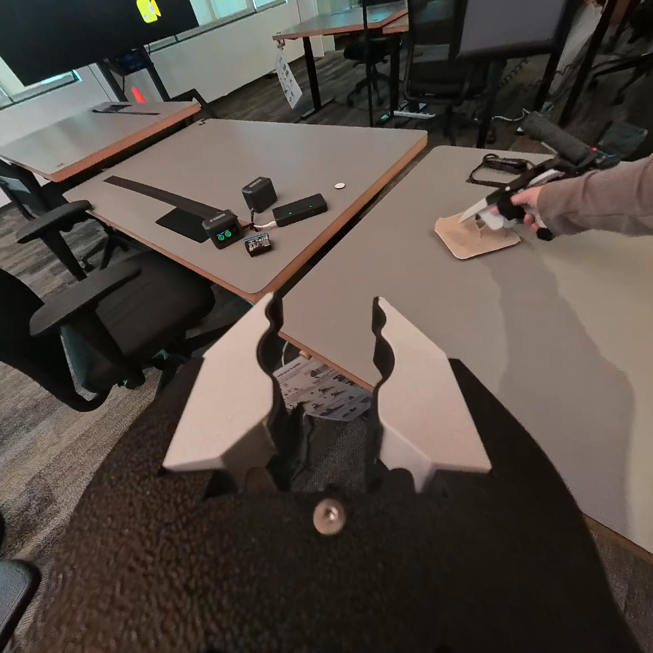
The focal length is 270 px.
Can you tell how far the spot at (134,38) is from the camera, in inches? The depth is 97.5 inches.
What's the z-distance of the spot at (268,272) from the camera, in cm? Maybe 56.7 centimeters.
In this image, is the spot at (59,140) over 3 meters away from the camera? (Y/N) N.
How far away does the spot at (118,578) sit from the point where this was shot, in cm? It's roughly 4.3 centimeters from the lens.
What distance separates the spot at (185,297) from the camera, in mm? I'd estimate 882 millimeters.
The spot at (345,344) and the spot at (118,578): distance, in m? My estimate is 0.424 meters.
